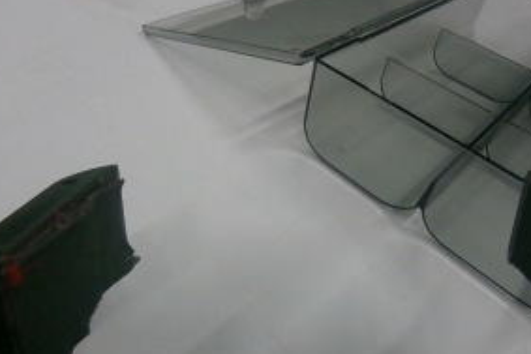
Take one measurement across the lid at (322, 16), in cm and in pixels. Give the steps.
Actual size: about 15.7 cm
Endpoints: (145, 29), (420, 10)
Apparent size = sqrt((420 - 145)^2 + (29 - 10)^2) = 276 px
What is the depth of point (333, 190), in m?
0.172
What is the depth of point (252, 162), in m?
0.178
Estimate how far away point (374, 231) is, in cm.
15.9
